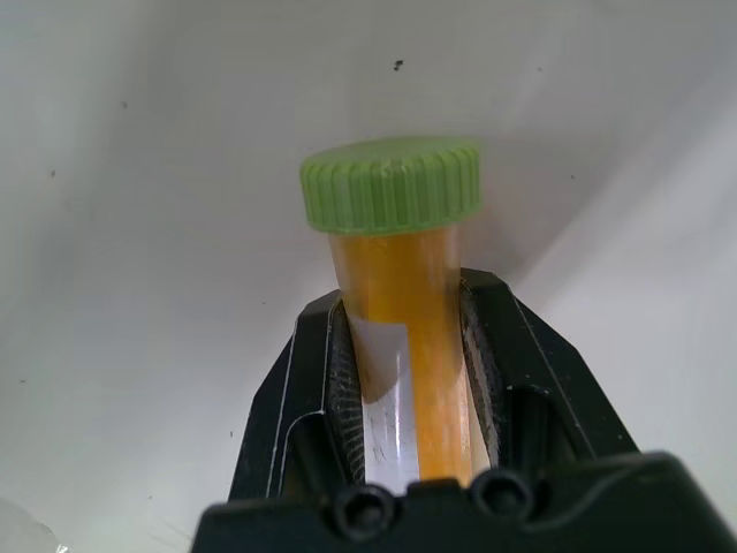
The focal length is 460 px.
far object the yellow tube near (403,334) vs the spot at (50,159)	spot at (50,159)
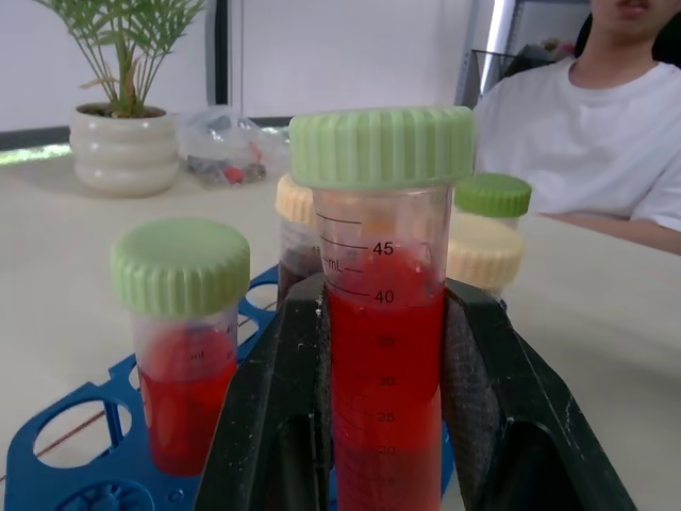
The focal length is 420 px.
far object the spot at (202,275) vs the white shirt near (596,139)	white shirt near (596,139)
